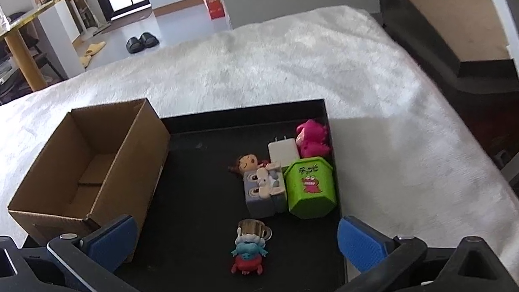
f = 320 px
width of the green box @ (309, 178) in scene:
50 millimeters.
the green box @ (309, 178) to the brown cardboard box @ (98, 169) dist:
328 millimeters.
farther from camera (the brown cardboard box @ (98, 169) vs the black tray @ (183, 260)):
The brown cardboard box.
